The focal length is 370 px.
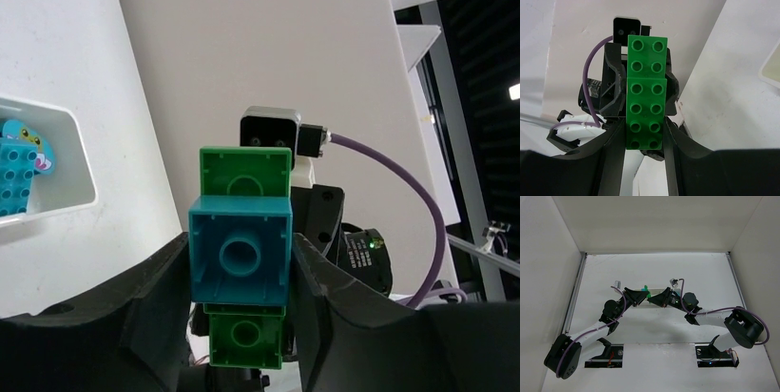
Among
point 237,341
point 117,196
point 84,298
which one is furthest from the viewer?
point 117,196

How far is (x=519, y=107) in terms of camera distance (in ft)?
10.97

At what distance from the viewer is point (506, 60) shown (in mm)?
3351

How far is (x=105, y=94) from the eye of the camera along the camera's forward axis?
1.932ft

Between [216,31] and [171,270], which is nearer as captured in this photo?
[171,270]

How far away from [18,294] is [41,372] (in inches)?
12.86

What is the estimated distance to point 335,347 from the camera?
0.228ft

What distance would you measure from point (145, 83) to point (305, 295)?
31.62 inches

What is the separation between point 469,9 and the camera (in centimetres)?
368.2

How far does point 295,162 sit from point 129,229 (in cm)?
35.5

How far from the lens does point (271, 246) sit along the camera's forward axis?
123mm

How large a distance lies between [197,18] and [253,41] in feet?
0.44

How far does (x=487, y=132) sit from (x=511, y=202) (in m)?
0.76

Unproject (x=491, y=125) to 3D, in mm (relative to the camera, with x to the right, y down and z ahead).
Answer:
(2341, -709, 3717)

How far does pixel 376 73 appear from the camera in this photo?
30.28 inches

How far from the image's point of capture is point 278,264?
0.409 ft

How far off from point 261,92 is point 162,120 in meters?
0.22

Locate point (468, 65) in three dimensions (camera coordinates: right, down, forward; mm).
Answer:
(2181, -1363, 3863)

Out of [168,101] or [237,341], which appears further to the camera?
[168,101]

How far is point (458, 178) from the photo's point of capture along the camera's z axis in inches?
155.26

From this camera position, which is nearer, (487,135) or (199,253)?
(199,253)

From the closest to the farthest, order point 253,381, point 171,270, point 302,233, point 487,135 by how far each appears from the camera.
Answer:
point 171,270
point 302,233
point 253,381
point 487,135

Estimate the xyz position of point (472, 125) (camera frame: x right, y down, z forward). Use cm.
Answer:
(223.9, -74.2, 389.6)
